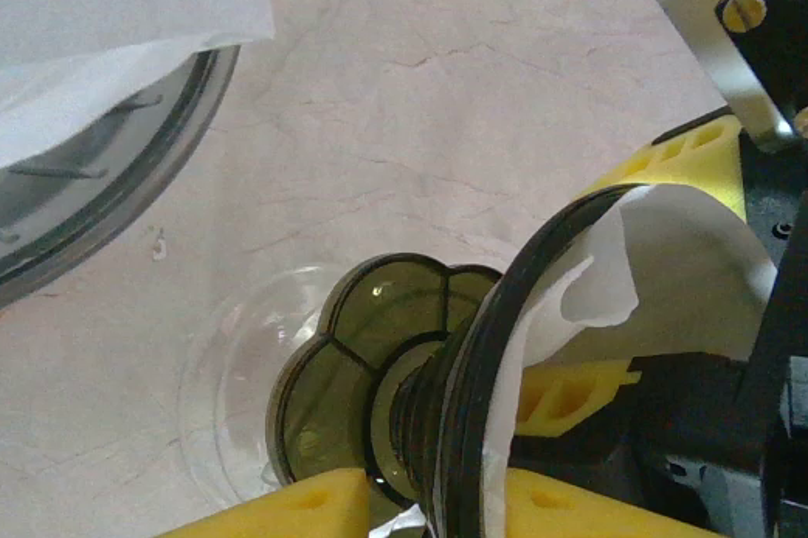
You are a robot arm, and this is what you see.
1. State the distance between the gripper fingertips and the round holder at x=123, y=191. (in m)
~0.061 m
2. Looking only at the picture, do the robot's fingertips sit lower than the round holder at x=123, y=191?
yes
